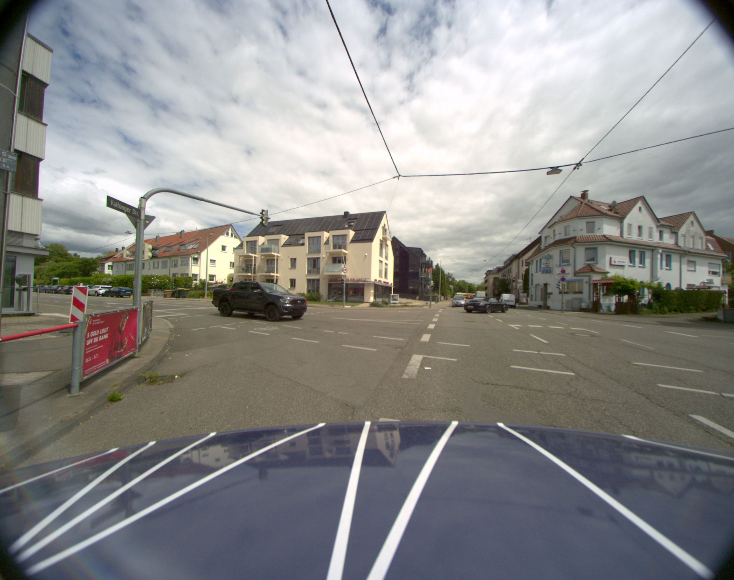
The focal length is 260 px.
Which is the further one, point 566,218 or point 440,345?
point 566,218

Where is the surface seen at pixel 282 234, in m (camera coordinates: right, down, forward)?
(-11.77, -7.97, 35.39)

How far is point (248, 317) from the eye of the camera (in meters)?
13.9

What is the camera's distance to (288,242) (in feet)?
117

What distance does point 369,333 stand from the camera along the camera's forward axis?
963 centimetres

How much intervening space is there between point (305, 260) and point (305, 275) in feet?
6.49

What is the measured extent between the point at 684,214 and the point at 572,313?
2468cm

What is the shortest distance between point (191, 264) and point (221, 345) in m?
45.8

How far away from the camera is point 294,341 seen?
8036 millimetres

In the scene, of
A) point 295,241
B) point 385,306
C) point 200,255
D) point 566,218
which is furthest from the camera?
point 200,255

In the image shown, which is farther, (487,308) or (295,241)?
(295,241)

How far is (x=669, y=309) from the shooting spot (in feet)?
78.8

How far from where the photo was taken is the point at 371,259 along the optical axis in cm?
3095

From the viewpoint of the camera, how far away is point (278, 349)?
707 centimetres

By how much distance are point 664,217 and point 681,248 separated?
6.06m

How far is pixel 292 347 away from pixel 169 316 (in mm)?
10217

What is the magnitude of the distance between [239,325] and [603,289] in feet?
110

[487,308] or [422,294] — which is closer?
[487,308]

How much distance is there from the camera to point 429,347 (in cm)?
741

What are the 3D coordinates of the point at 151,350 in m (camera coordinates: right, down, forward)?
(-5.44, 1.45, 6.45)

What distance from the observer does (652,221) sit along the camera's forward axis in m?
29.2

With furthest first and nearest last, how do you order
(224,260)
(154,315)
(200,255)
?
1. (224,260)
2. (200,255)
3. (154,315)

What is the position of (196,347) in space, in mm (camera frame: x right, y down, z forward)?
(-4719, 1501, 7063)
